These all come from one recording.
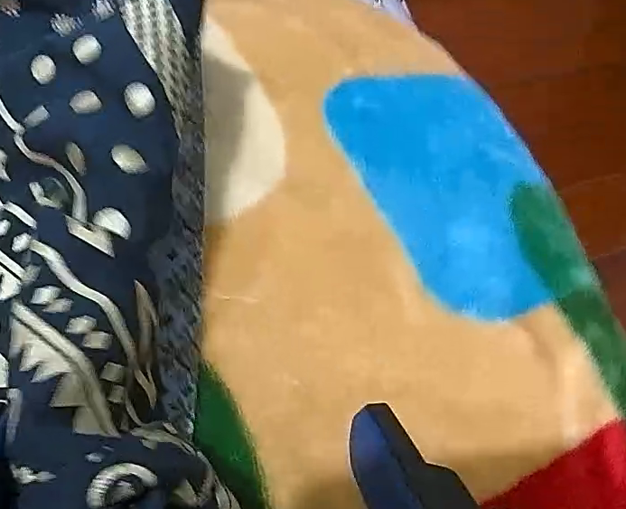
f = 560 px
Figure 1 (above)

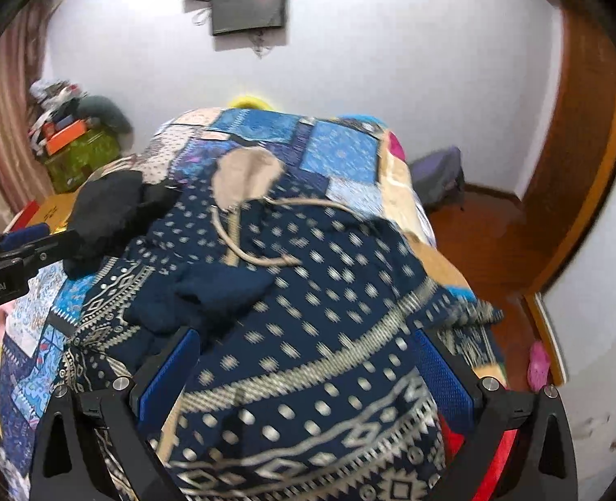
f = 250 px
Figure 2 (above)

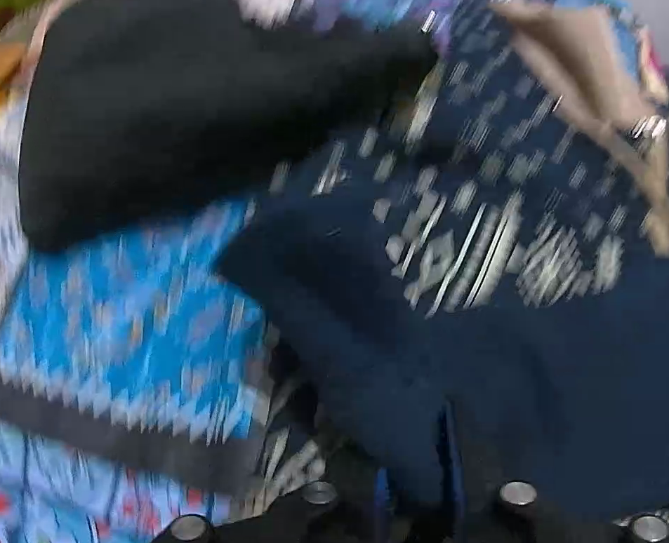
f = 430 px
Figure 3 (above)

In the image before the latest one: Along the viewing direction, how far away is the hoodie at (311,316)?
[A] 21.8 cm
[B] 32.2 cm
[A] 21.8 cm
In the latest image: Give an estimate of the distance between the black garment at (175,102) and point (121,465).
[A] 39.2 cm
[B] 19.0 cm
[B] 19.0 cm
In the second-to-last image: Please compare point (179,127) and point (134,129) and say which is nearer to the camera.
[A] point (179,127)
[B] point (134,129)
[A] point (179,127)
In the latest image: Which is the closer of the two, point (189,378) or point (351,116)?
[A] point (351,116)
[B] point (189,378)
[B] point (189,378)
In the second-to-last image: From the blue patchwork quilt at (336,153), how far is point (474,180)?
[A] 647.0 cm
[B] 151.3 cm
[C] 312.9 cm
[B] 151.3 cm
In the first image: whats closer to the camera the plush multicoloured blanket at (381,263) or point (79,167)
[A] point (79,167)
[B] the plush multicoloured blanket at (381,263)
[A] point (79,167)
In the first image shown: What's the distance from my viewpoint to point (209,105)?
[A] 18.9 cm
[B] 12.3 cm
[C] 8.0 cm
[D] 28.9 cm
[A] 18.9 cm
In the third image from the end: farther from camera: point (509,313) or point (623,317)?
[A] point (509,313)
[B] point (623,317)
[B] point (623,317)
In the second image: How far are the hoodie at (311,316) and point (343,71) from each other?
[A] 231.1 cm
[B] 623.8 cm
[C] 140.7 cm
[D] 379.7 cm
[C] 140.7 cm
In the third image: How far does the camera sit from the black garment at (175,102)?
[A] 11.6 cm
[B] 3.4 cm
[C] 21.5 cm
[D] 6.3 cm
[C] 21.5 cm
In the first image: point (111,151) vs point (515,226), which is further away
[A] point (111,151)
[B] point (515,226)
[B] point (515,226)
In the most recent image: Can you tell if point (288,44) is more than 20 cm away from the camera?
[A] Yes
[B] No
[A] Yes
